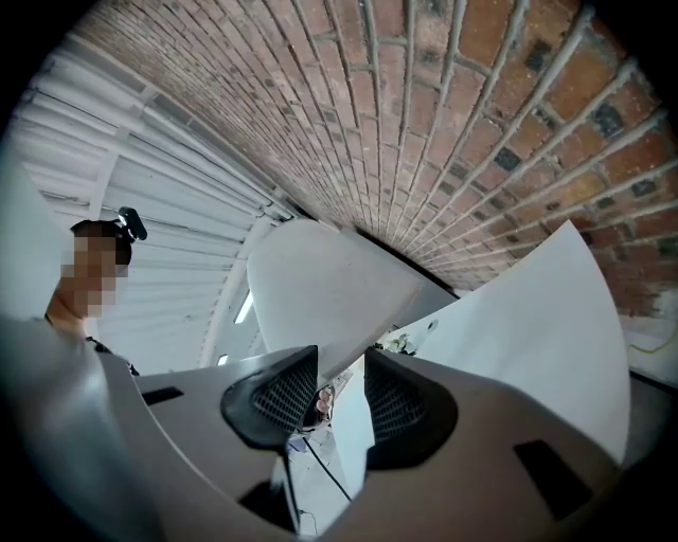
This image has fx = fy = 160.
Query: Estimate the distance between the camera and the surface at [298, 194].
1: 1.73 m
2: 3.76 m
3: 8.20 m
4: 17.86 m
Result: 1
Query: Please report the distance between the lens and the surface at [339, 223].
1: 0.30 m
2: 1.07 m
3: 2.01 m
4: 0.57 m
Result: 3
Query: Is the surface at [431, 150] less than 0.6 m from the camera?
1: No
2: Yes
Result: 2
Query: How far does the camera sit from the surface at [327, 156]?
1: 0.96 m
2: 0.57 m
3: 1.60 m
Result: 2
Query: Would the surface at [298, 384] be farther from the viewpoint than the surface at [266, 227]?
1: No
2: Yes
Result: 1
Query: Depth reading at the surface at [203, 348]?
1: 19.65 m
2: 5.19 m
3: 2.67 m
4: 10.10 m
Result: 3
